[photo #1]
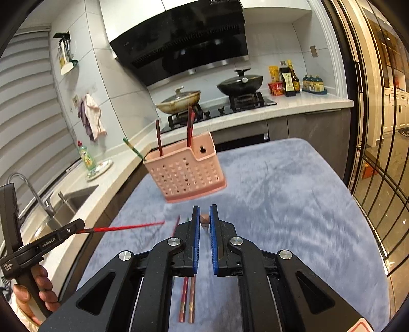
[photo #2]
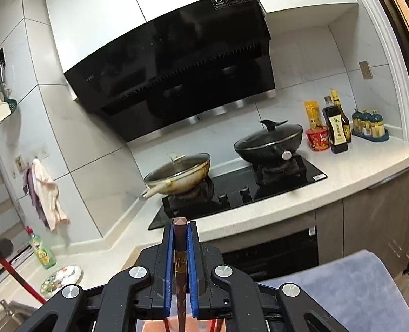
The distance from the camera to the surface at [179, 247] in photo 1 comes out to 7.4 cm.
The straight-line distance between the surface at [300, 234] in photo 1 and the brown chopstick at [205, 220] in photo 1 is 22.0 cm.
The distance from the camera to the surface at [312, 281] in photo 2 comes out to 41.5 cm.
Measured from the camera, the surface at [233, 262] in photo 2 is 76.7 cm away.
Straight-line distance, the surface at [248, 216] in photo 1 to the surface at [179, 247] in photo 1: 27.1 cm.
